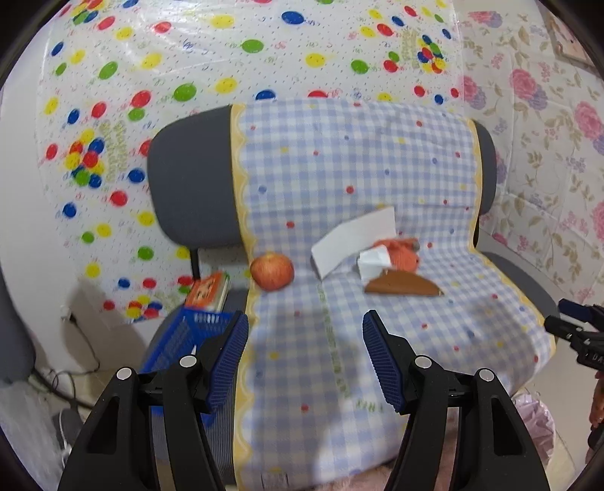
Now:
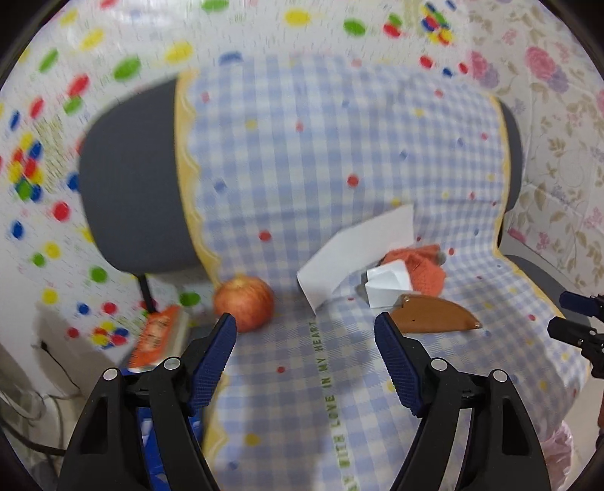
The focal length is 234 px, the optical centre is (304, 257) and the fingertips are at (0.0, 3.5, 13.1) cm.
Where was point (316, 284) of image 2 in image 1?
[324, 260]
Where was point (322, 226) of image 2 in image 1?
[329, 219]
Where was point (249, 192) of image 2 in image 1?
[281, 194]
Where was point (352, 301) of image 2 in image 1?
[349, 275]
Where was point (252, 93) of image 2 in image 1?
[285, 128]
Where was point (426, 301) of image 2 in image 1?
[401, 274]
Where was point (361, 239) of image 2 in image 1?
[355, 229]
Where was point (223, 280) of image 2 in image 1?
[257, 254]
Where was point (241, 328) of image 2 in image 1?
[270, 287]
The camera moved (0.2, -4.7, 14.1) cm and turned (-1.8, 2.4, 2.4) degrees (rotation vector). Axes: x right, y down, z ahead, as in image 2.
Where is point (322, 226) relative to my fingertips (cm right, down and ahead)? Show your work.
Match in image 1: (329, 219)
Lens distortion: small
With the camera's turn undone = (329, 219) rotated by (1.8, -2.4, -2.4) degrees = (317, 211)
Parallax in y = 211 - 226 = -15 px
Pixels from centre = 211 - 257 = -46 px
Depth = (focal length × move down - pixels from centre × move ahead) / parallax = (234 × (-4.7) - (-46) × 14.1) / (-15) = (-1099.8 - (-648.6)) / (-15) = -451.2 / (-15) = 30.1 cm
Right of the camera = (x - centre x) × depth / focal length = (322 - 304) × 30.1 / 234 = 2.3 cm
Down from the camera = (y - centre y) × depth / focal length = (226 - 257) × 30.1 / 234 = -4.0 cm
From the fingertips = (right, down, depth) - fingertips = (2.3, -4.0, 30.1) - (0.0, 3.5, 13.1) = (2.3, -7.5, 17.0) cm
Would the fingertips close on that exact spot? no
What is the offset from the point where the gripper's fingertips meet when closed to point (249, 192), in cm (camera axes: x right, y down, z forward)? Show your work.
Match in image 1: (281, 194)
Lens distortion: too large to triangulate
Depth ≈ 26.2 cm
Right of the camera ≈ -6.4 cm
Down from the camera ≈ -7.6 cm
From the fingertips = (right, down, depth) - fingertips = (-6.4, -7.6, 26.2) - (0.0, 3.5, 13.1) = (-6.4, -11.1, 13.1) cm
Would the fingertips close on that exact spot? no
